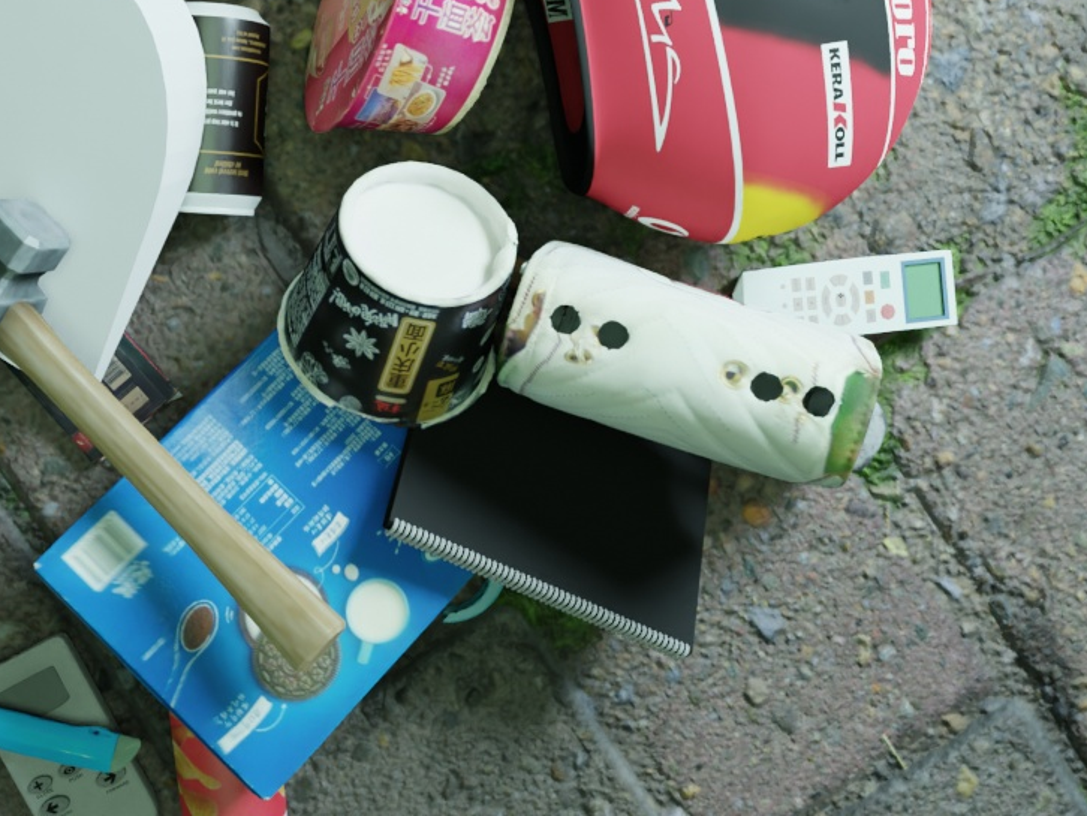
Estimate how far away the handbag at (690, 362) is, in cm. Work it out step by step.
Endpoints: (510, 309), (884, 430)
Real span ≈ 22.3 cm
Apparent span = √((884 - 510)² + (430 - 309)²) = 393 px
Focal length ≈ 1370 px
Depth = focal length × real span / apparent span = 1370 × 22.3 / 393 = 77.7 cm
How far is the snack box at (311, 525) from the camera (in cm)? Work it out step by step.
Endpoints: (145, 686), (404, 429)
Real span ≈ 22.6 cm
Apparent span = √((404 - 145)² + (686 - 429)²) = 365 px
Depth = focal length × real span / apparent span = 1370 × 22.6 / 365 = 84.8 cm
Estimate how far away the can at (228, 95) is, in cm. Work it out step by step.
Endpoints: (229, 3), (223, 215)
Real span ≈ 13.4 cm
Apparent span = √((229 - 223)² + (215 - 3)²) = 212 px
Depth = focal length × real span / apparent span = 1370 × 13.4 / 212 = 86.6 cm
